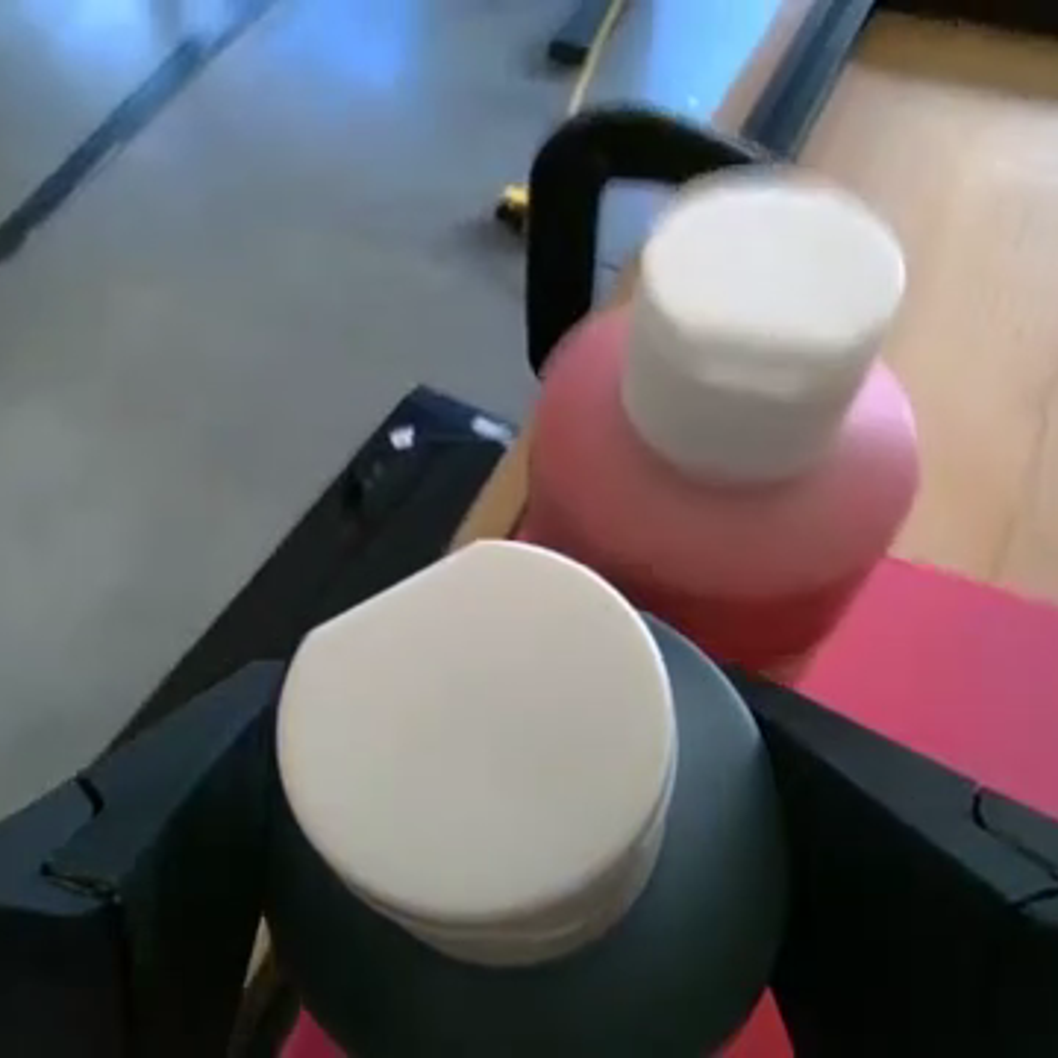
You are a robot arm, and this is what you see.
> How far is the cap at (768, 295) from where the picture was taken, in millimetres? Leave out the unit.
100
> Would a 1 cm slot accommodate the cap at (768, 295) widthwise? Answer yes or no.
no
